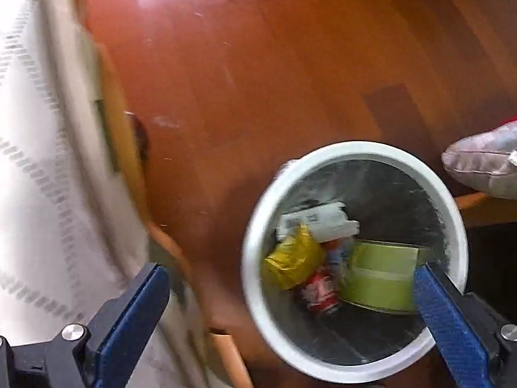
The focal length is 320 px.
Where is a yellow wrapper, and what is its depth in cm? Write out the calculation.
Location: (293, 261)
Edges: (278, 243), (309, 278)
Size in pixels = sqrt((309 - 278)^2 + (278 - 243)^2) = 47 px
Physical size ≈ 6.6 cm
Depth = focal length * physical size / size in pixels = 320 * 6.6 / 47 = 44.9 cm
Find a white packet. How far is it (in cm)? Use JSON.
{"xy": [314, 219], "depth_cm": 47.3}
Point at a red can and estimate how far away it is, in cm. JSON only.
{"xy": [322, 290], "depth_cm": 43.9}
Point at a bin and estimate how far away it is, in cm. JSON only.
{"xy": [254, 290], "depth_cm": 27.8}
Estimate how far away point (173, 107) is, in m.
0.578
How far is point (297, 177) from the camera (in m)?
0.306
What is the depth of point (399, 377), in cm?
55.0
